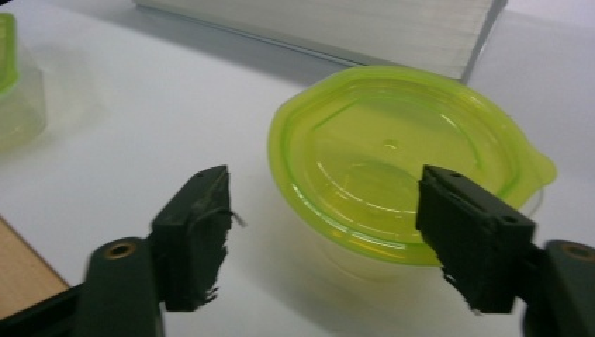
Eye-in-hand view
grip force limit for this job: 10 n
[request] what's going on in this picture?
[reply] a gripper with dark fingers is positioned around a clear container with a yellow-green lid on a white surface, with part of another container at the left edge.
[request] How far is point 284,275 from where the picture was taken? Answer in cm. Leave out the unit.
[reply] 16.3
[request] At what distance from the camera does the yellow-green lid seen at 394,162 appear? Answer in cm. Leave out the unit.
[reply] 17.2
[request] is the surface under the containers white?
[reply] yes, it's white.
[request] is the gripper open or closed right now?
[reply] the gripper is open.
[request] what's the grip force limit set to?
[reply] 10 n
